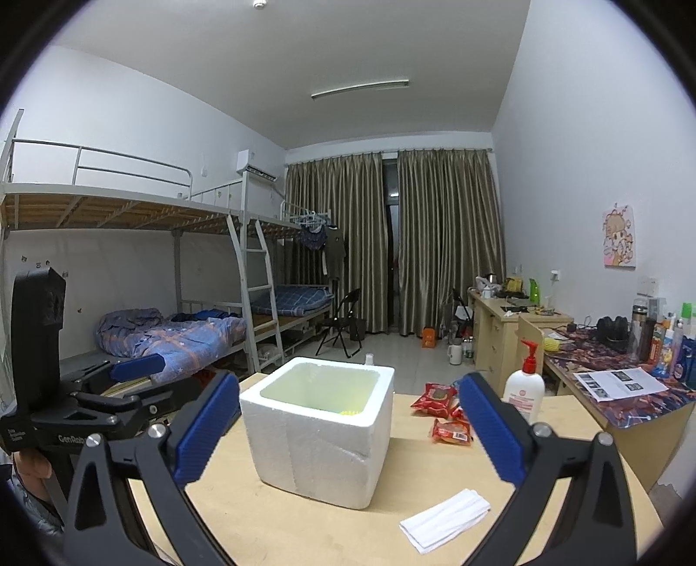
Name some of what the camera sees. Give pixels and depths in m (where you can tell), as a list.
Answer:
- cluttered desk (617, 383)
- white foam box (319, 429): 0.271 m
- white pump bottle (524, 387): 0.368 m
- folded white tissue pack (446, 517)

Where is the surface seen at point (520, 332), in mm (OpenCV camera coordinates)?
(797, 166, 1044)

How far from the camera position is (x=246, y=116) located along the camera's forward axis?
2.814 metres

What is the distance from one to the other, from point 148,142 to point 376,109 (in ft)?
9.042

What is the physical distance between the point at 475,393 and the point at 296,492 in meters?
0.347

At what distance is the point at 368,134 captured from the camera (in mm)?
3592

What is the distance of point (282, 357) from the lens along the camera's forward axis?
2231 millimetres

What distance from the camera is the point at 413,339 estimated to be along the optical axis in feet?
11.824

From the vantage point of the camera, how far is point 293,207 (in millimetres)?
4073

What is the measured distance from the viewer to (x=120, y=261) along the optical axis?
1.680 meters

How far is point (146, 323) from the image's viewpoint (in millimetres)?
1657

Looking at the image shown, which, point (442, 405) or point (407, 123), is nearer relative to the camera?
point (442, 405)

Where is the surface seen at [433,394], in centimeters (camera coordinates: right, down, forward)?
(19.3, 22.0, 55.3)

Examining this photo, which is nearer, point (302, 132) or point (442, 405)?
point (442, 405)

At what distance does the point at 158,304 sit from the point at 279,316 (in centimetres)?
145.1

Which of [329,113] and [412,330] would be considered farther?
[412,330]

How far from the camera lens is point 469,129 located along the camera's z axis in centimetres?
311.7

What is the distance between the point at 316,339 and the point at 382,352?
96.0cm
